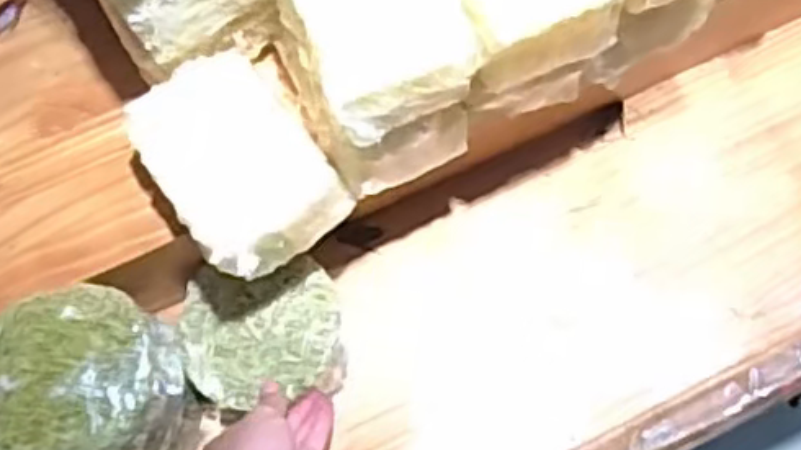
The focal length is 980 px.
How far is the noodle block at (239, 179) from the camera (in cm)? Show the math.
Edges: (179, 66), (304, 253)
Actual span ≈ 13.8 cm
Span in the image = √((304 − 179)² + (253 − 66)²) = 225 px
Distance from the camera = focal length × actual span ÷ span in the image = 980 × 13.8 ÷ 225 = 60.1 cm
